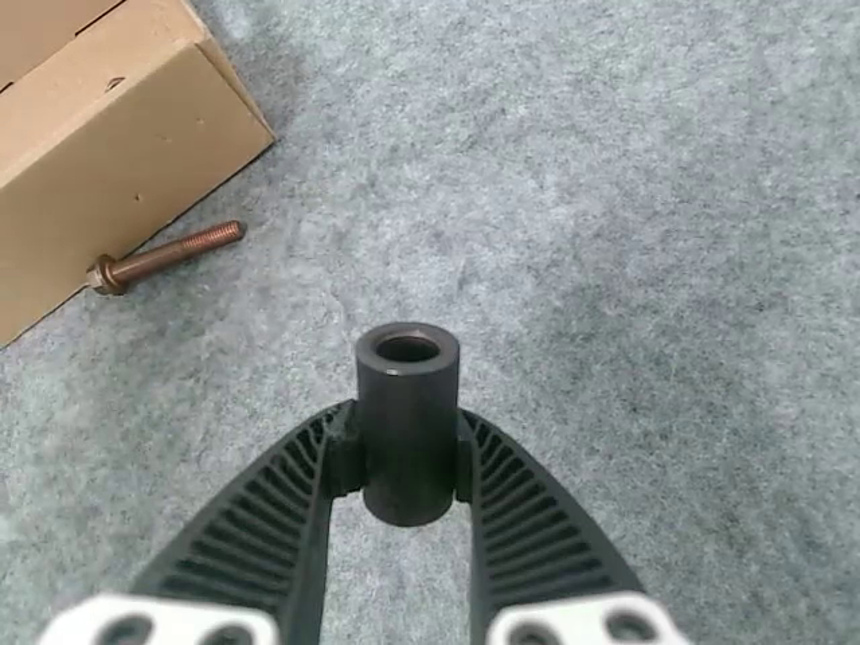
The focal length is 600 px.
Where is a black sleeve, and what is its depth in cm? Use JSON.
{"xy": [406, 390], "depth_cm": 11.1}
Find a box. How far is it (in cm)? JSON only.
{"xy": [96, 135], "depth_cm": 25.0}
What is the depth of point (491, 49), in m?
0.291
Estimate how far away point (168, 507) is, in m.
0.248
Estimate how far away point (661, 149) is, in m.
0.248
